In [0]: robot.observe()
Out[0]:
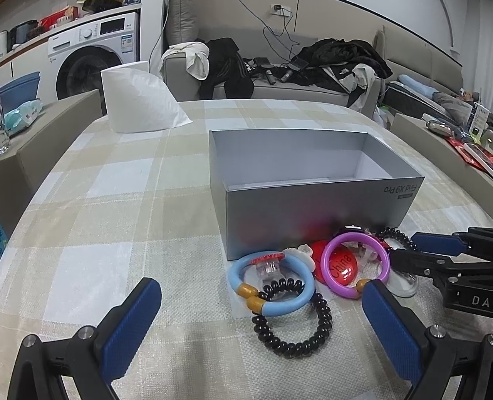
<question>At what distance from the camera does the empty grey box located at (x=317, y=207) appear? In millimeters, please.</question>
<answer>approx. 160 mm</answer>
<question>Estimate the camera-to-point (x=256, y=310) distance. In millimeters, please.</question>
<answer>approx. 124 mm</answer>
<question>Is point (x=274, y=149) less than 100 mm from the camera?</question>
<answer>no</answer>
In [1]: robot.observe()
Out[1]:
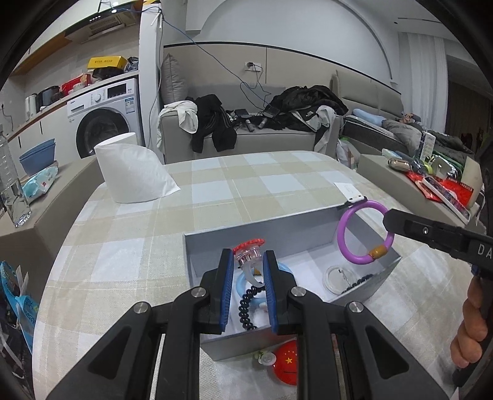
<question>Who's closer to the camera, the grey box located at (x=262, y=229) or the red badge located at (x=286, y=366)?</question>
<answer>the red badge</answer>
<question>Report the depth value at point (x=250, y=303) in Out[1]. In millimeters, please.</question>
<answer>approx. 163 mm</answer>
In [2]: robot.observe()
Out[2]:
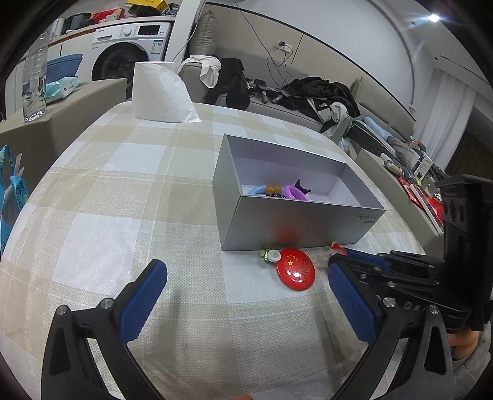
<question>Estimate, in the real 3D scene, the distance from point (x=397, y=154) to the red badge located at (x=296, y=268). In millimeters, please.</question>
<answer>approx. 2008 mm</answer>
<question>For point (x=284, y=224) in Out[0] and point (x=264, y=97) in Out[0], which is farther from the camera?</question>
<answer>point (x=264, y=97) in Out[0]</answer>
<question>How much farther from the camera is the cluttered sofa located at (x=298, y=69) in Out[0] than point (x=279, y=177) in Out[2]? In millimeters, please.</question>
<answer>1022 mm</answer>
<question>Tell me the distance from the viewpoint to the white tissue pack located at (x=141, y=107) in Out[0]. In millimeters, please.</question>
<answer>approx. 349 mm</answer>
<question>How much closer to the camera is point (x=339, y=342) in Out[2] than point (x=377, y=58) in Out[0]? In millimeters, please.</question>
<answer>1132 mm</answer>
